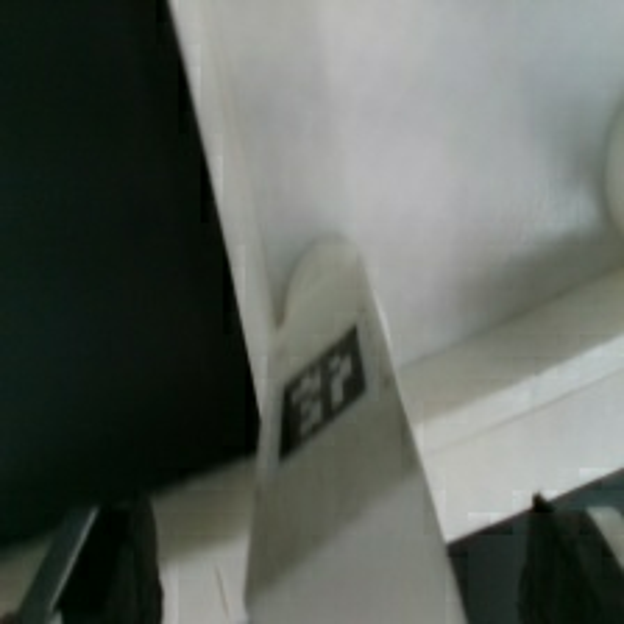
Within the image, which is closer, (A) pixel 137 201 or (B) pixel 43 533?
(A) pixel 137 201

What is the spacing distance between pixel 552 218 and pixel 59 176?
17.0cm

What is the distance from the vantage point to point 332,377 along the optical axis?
0.10m

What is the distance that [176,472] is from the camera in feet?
0.57

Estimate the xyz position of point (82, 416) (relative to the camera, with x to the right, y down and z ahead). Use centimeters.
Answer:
(-8.8, 2.3, 16.6)

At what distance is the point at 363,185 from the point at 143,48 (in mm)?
76

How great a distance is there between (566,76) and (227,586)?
0.15m

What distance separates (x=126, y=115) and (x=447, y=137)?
0.350 ft

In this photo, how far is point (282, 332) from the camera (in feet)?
0.44

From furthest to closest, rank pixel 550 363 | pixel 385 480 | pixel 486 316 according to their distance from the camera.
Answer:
1. pixel 486 316
2. pixel 550 363
3. pixel 385 480

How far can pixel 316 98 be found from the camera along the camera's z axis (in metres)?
0.14

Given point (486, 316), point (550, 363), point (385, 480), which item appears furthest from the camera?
point (486, 316)

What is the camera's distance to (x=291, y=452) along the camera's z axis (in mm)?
92

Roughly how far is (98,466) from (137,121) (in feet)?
0.26

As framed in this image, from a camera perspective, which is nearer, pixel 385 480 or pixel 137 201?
pixel 385 480

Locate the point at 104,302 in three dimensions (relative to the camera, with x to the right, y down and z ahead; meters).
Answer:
(-0.076, -0.001, 0.158)

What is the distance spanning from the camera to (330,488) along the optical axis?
0.262 ft

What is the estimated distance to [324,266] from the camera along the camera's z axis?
0.459 feet

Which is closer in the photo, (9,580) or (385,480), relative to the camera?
(385,480)

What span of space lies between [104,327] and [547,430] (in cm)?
15.3

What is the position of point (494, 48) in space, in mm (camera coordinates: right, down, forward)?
(58, -47, 144)

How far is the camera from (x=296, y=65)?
0.14 meters

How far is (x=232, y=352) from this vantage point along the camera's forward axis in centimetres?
16.4
